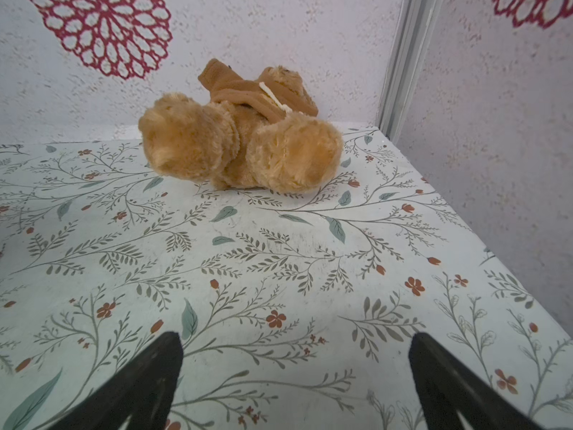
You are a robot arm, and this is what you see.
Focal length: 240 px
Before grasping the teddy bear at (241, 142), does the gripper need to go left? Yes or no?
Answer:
Yes.
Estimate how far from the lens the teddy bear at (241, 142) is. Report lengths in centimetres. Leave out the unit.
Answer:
26.8
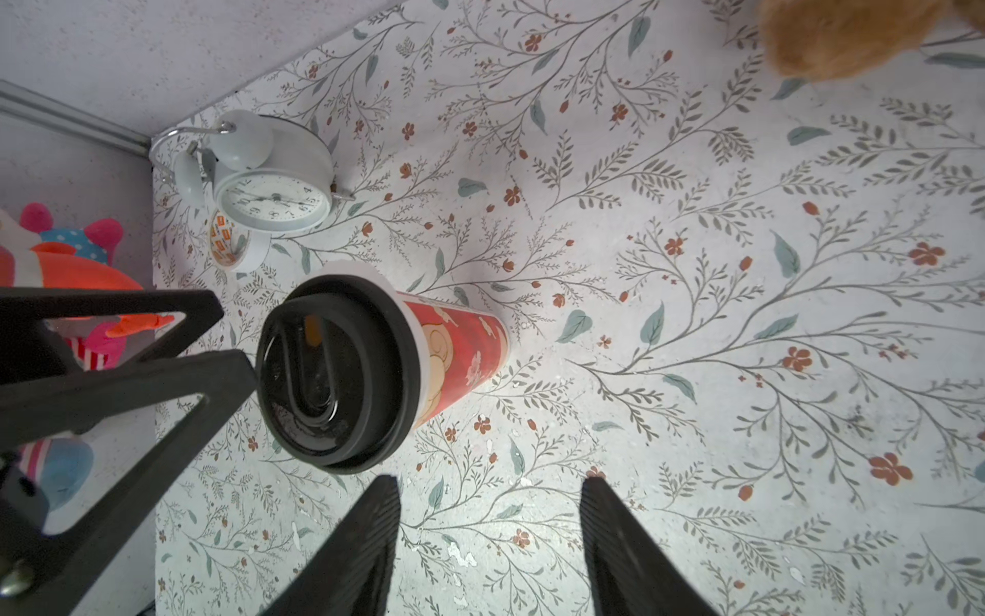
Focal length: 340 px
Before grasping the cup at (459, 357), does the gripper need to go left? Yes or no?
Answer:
Yes.
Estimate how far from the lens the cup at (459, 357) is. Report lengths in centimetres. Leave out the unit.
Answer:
20.7
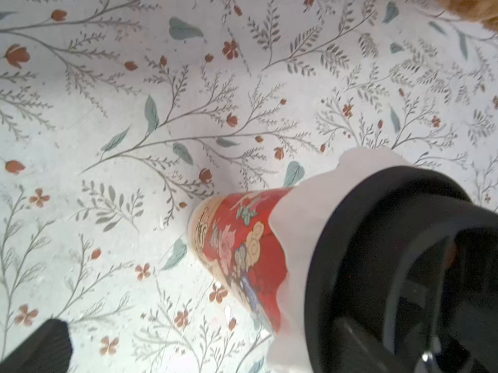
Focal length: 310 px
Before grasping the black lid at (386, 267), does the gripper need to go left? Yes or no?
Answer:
No.
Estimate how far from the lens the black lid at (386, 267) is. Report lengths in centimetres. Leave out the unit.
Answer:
8.5
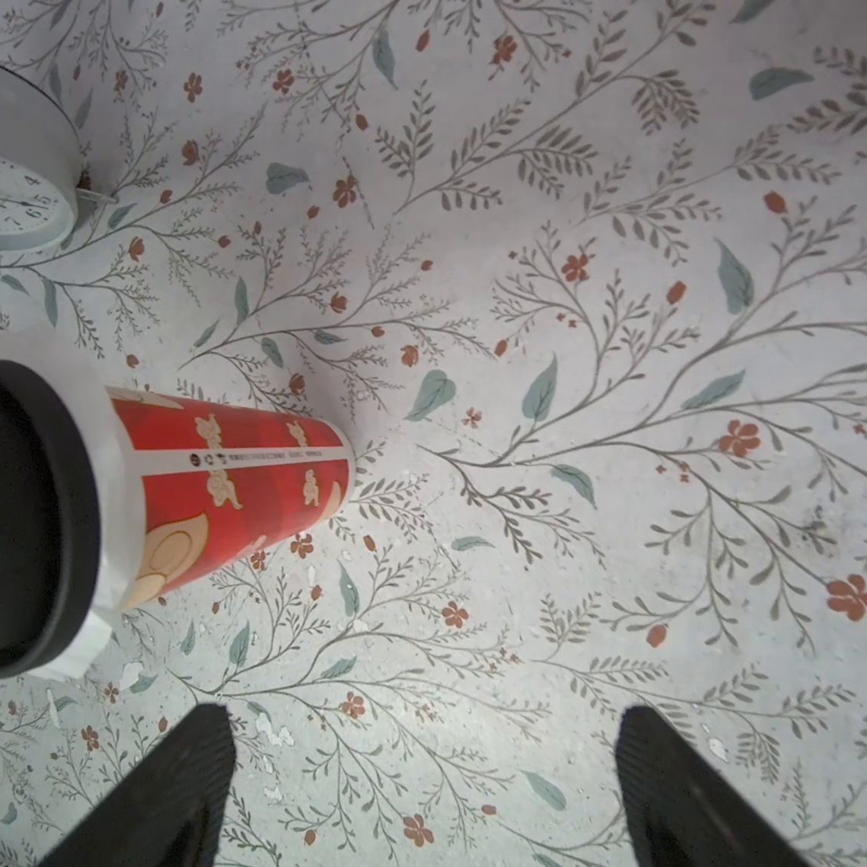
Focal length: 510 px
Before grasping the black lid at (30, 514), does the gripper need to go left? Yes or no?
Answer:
Yes.
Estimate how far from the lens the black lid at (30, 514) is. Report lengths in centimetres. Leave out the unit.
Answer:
13.9
